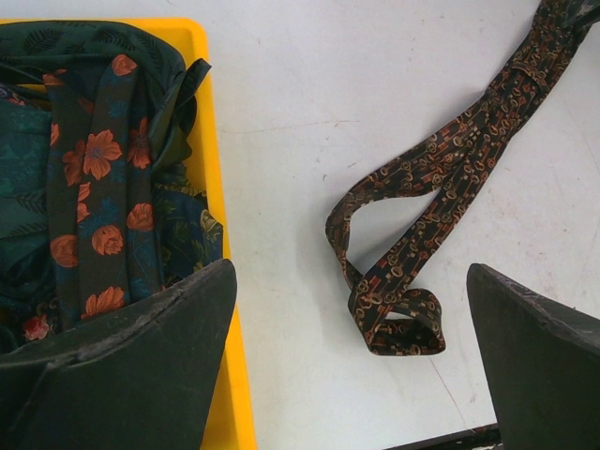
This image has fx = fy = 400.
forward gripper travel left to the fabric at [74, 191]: 4.9 inches
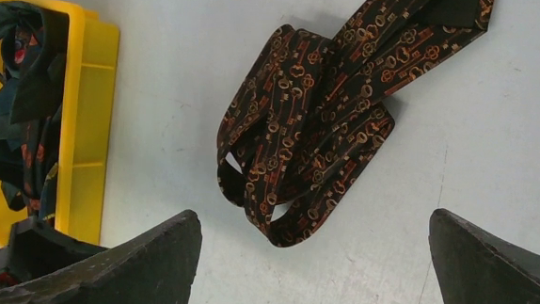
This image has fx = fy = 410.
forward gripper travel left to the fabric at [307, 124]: 6.3 inches
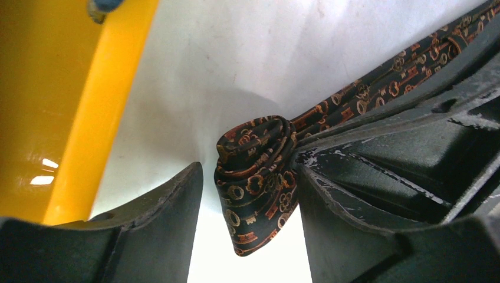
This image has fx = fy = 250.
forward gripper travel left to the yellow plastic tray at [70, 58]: 0.9 inches
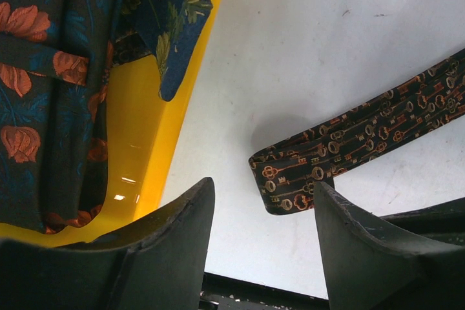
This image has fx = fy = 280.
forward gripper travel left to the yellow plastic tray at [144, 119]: 2.8 inches
